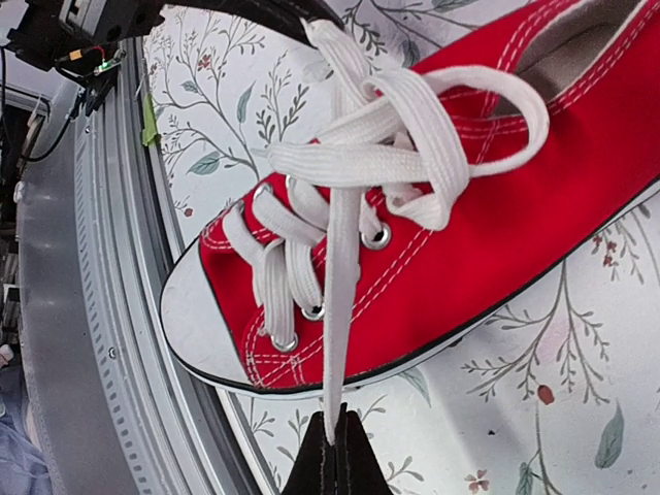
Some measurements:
how far past point (315, 238) is point (170, 429), depth-wise
In cm, please. Format: JSON Answer: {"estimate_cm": 9.0}
how far apart point (198, 261) and point (170, 429)
In cm, please. Format: JSON Answer: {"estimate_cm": 15.0}
How far is point (198, 261) from me, looking through this camera, in cm? Format: JSON Answer: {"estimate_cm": 13.4}
am i right that point (381, 246) is further from camera than point (90, 481)
Format: JSON Answer: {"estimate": false}
camera distance: point (123, 213) less than point (537, 89)? Format: JSON Answer: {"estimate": false}
